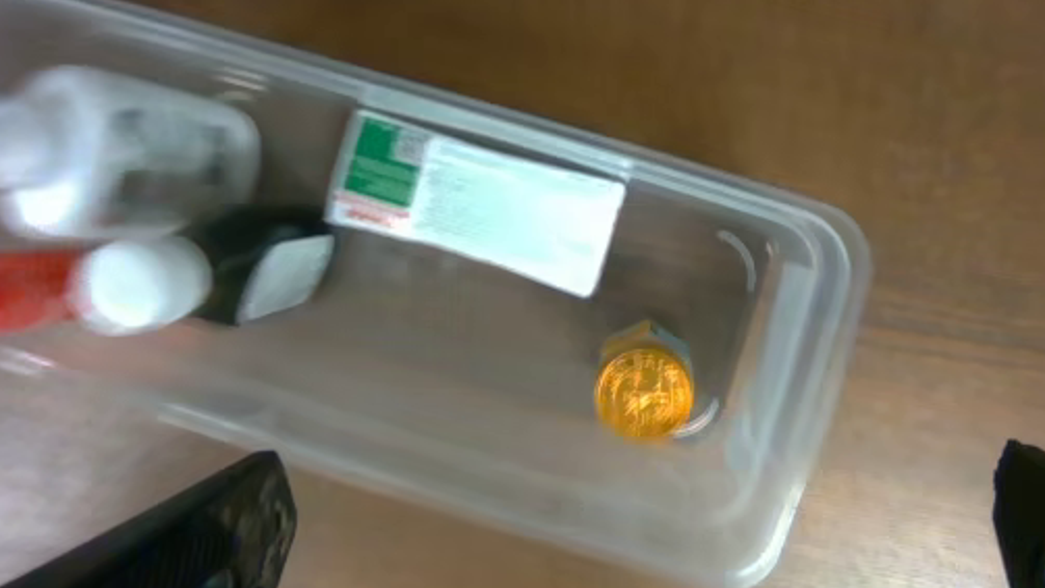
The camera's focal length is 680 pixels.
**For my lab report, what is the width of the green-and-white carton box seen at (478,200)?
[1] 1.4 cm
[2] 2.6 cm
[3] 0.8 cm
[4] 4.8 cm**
4

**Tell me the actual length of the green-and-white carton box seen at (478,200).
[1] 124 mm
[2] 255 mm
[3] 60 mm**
1

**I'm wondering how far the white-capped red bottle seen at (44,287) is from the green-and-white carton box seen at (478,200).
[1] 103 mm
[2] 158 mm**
2

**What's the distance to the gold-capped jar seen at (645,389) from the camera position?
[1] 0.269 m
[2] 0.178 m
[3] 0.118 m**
1

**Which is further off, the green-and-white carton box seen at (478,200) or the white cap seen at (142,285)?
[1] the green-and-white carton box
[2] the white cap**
1

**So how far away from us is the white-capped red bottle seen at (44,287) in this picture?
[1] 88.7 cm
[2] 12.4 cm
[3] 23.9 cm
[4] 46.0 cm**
3

